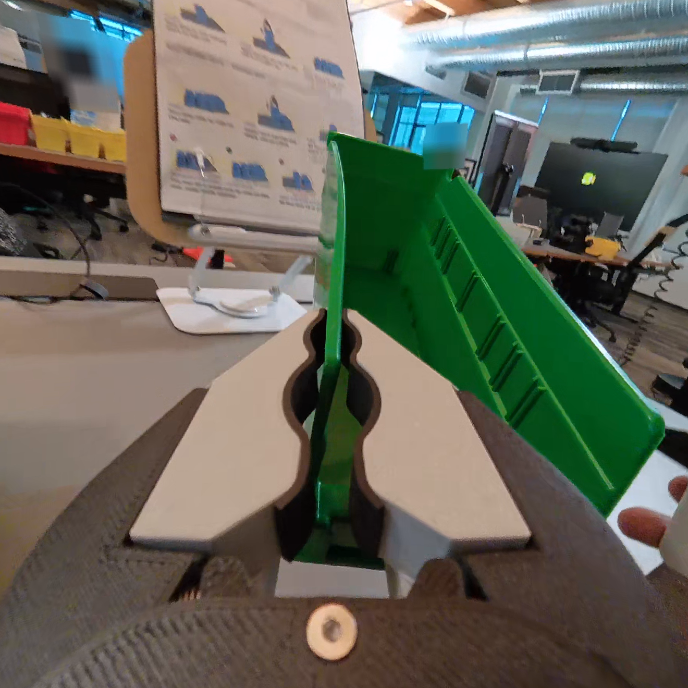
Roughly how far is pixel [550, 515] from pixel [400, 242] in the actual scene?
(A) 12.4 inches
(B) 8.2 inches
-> A
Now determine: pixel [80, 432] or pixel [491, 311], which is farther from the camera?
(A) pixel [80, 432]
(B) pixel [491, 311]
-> A
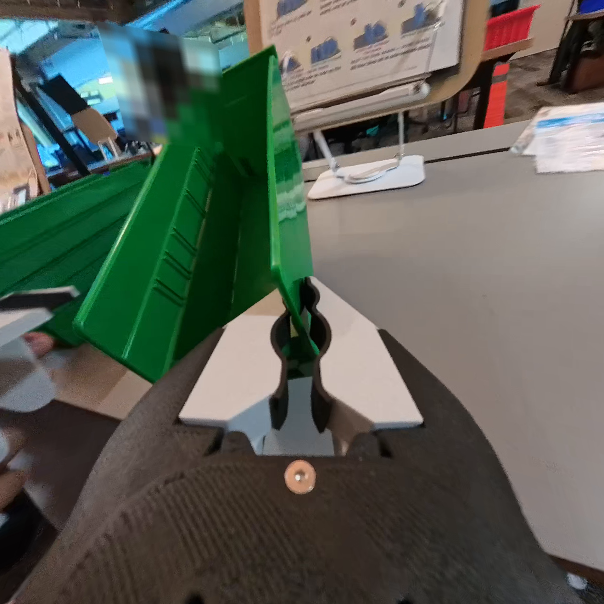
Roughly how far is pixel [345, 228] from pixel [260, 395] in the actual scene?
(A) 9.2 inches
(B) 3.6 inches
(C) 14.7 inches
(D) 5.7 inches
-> C
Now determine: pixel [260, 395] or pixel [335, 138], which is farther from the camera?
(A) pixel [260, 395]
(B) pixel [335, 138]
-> B
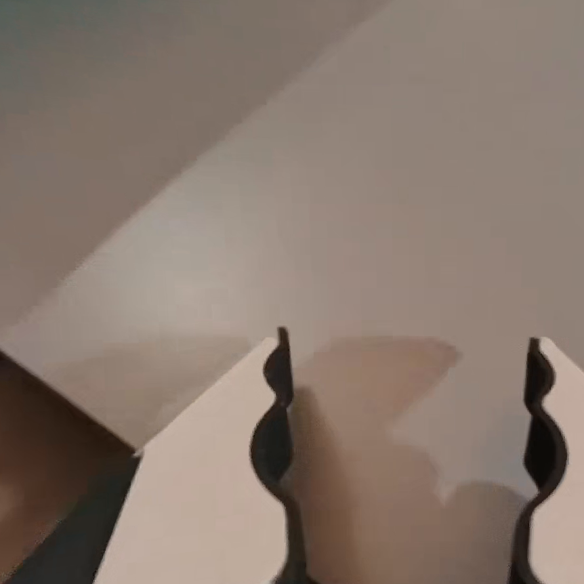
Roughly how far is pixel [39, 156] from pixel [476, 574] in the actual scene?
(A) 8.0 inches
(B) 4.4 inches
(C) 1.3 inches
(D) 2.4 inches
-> A
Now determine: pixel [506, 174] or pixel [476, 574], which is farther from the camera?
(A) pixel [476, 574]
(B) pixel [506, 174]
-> B
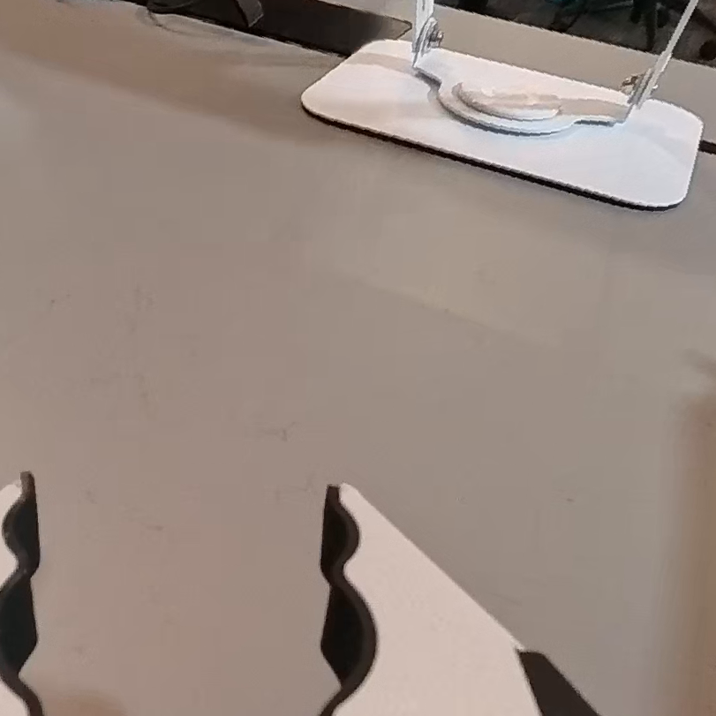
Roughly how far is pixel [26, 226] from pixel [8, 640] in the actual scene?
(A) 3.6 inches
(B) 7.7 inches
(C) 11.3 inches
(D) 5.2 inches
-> C
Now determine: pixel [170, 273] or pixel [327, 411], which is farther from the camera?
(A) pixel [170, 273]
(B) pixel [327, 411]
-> A
